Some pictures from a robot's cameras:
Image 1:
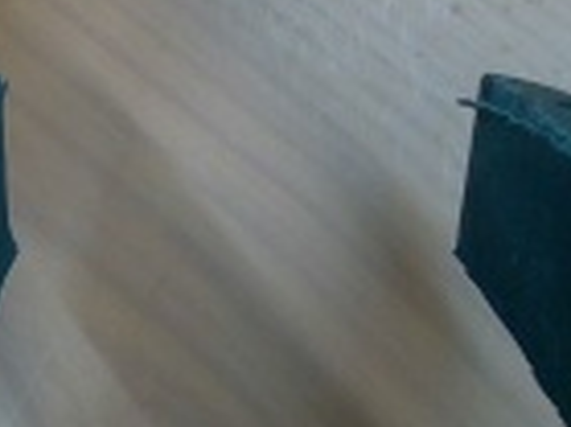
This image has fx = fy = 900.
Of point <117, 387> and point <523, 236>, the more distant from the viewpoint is point <117, 387>.
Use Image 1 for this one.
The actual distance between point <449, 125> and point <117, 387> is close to 2 inches.
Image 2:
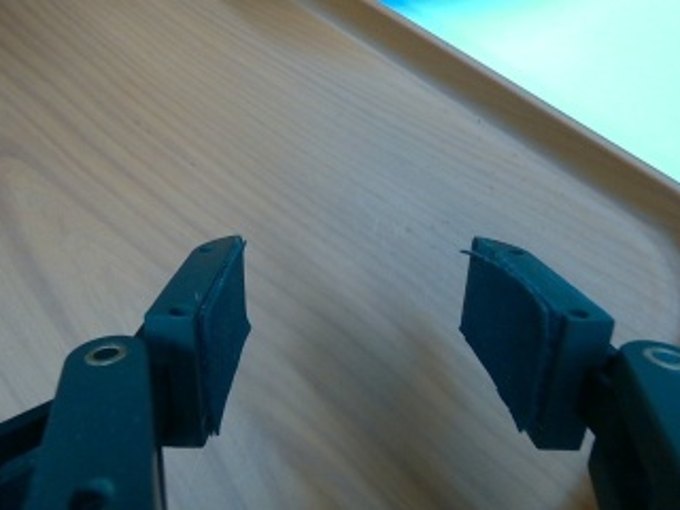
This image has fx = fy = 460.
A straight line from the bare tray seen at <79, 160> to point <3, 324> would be 2 inches long.
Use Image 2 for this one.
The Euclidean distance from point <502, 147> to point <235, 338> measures 4 inches.
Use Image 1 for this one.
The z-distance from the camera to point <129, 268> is 5 inches.
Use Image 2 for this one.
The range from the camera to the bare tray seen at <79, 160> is 6 inches.
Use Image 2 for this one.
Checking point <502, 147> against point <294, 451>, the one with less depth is point <294, 451>.
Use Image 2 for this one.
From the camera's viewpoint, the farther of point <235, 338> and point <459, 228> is point <459, 228>.
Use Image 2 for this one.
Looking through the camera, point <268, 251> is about 6 inches away.
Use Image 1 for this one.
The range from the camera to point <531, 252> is 4 inches.
